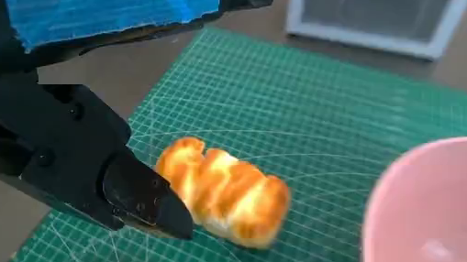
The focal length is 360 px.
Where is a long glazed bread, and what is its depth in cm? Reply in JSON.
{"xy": [224, 191], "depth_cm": 27.3}
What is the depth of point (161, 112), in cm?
38.4
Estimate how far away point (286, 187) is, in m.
0.288
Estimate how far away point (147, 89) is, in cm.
41.0
